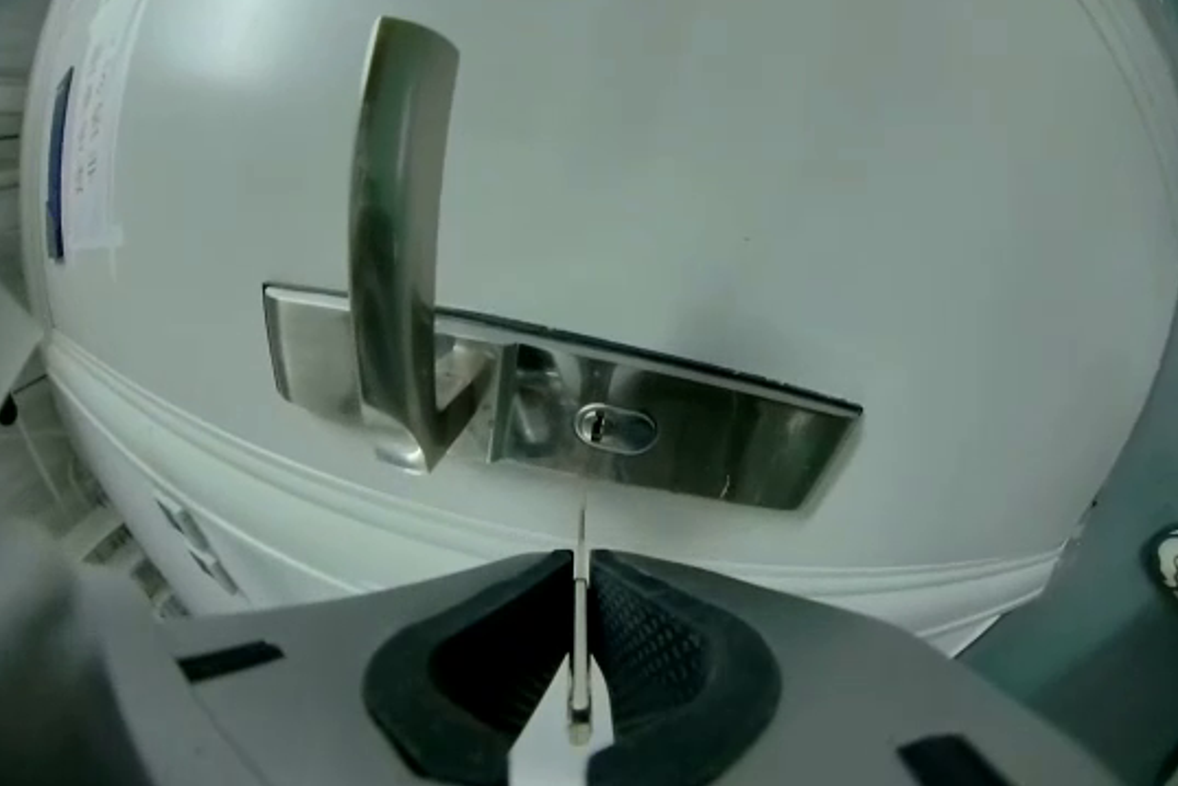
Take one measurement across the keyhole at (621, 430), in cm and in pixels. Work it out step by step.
True size ~ 4.0 cm
Edges: (574, 419), (654, 439)
Size in pixels = sqrt((654 - 574)**2 + (439 - 419)**2) = 82 px
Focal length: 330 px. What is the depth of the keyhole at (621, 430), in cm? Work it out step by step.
Distance from the camera = focal length * true size / size in pixels = 330 * 4.0 / 82 = 16.1 cm
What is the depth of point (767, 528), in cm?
19.7
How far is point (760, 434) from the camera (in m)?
0.16
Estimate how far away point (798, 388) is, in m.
0.15
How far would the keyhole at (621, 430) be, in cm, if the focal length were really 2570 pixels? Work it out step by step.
Distance from the camera = focal length * true size / size in pixels = 2570 * 4.0 / 82 = 125.4 cm
